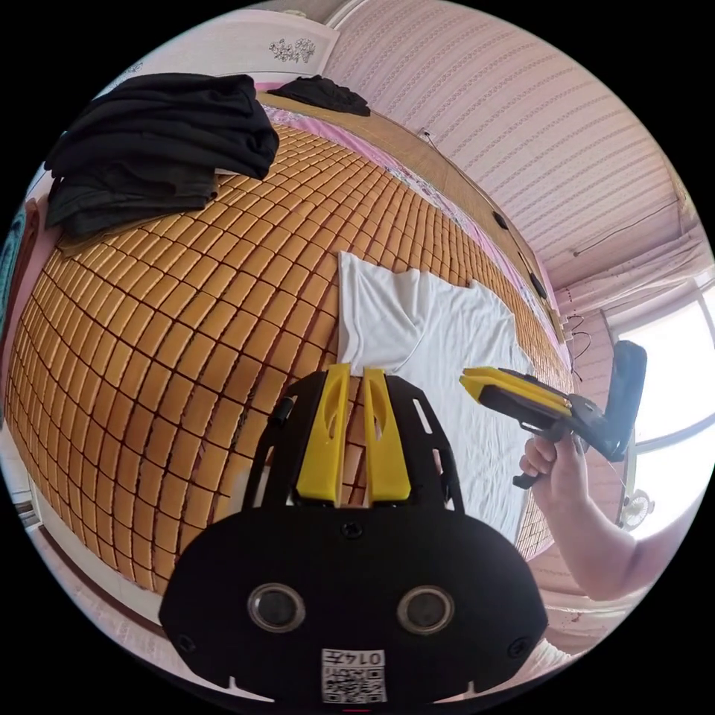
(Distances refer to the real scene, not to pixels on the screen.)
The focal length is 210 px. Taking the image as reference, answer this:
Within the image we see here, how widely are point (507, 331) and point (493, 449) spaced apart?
286mm

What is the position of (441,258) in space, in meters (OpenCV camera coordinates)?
(0.166, -0.220, 0.379)

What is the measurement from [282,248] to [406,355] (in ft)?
0.662

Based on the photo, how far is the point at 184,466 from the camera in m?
0.127

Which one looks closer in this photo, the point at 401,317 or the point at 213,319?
the point at 213,319

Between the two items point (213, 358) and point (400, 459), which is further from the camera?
point (213, 358)

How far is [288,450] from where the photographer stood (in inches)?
2.76

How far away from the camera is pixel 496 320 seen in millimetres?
419

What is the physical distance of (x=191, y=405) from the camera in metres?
0.142

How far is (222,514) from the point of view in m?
0.132

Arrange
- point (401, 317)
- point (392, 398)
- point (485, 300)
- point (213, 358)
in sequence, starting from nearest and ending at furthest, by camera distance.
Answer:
point (392, 398) < point (213, 358) < point (401, 317) < point (485, 300)

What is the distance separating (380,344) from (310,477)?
20.0 cm

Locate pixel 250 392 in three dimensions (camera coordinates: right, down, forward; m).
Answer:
(-0.097, 0.024, 0.170)

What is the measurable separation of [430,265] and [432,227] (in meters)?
0.157

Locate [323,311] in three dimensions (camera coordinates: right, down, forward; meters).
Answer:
(-0.041, -0.059, 0.225)

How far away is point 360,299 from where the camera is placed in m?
0.250

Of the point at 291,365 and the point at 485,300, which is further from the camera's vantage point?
the point at 485,300

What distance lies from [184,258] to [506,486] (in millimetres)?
619

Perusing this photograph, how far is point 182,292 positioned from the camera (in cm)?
15.5

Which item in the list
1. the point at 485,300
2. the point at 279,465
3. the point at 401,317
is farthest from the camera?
the point at 485,300

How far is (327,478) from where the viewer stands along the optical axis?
0.063 meters

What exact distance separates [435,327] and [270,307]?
0.233 meters

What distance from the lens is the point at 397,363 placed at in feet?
0.826
